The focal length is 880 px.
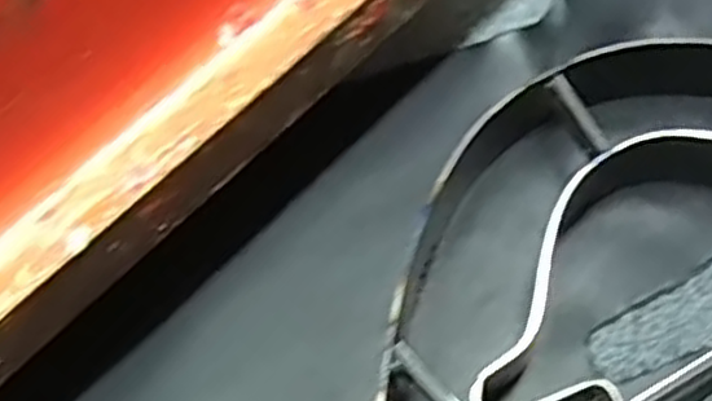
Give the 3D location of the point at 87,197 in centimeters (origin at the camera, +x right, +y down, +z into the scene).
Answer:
(-7.1, 0.0, 25.5)

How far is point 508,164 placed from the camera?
317 mm

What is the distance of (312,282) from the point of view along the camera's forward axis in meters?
0.302

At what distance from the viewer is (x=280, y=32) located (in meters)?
0.273

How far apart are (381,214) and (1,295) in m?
0.120

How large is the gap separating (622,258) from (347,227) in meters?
0.096

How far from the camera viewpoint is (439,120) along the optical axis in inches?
12.70

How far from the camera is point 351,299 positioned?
30.1cm

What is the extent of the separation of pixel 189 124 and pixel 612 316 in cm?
14.8

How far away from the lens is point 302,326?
0.976 feet

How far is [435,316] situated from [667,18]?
0.497 ft

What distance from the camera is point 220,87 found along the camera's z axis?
0.267 meters

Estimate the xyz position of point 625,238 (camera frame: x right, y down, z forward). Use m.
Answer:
(0.095, 0.013, 0.301)

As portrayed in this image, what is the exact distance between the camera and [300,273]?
0.994 feet

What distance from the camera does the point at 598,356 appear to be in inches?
11.17

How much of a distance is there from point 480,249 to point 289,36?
9.6 cm

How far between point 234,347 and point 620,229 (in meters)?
0.138

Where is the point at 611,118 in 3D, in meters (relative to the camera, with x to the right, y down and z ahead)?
(0.097, -0.032, 0.328)
